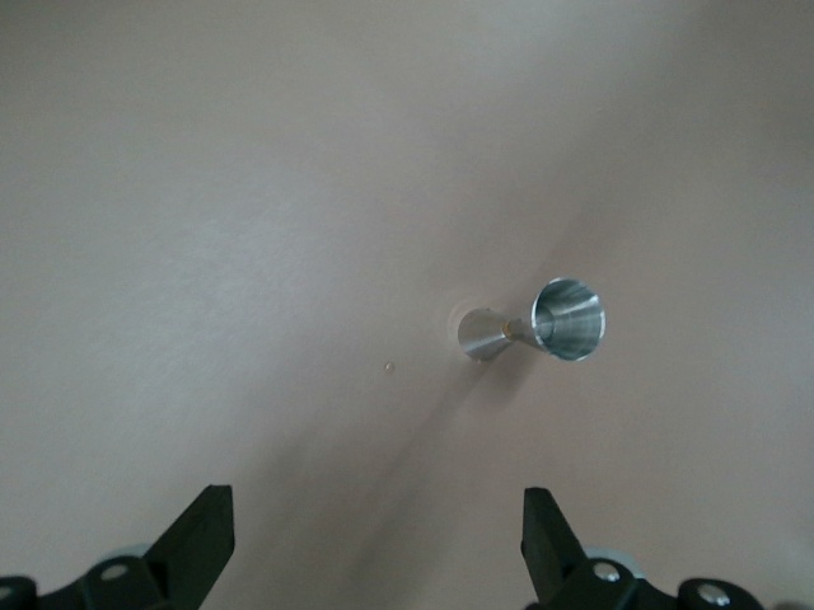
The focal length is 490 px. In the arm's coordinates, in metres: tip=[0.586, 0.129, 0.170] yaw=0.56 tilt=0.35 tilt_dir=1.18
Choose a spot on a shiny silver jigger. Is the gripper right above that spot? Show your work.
Shiny silver jigger: at (564, 324)
Spot straight below the gripper: (323, 430)
Offset right in the picture ~ 0.140 m
Offset up in the picture ~ 0.067 m
Picture right, in the arm's axes = (cos(yaw), sin(yaw)) = (cos(0.56), sin(0.56)) = (0.847, 0.531)
Picture up, in the arm's axes = (-sin(yaw), cos(yaw)) = (-0.531, 0.847)
Move = offset right * picture right + offset up * picture up = 0.140 * (0.847, 0.531) + 0.067 * (-0.531, 0.847) = (0.083, 0.131) m
Goal = tip + move = (0.586, 0.129) + (0.083, 0.131) = (0.669, 0.260) m
Length of the move = sqrt(0.083**2 + 0.131**2) = 0.155 m
Lined up (within 0.02 m)? 0.155 >= 0.02, so no
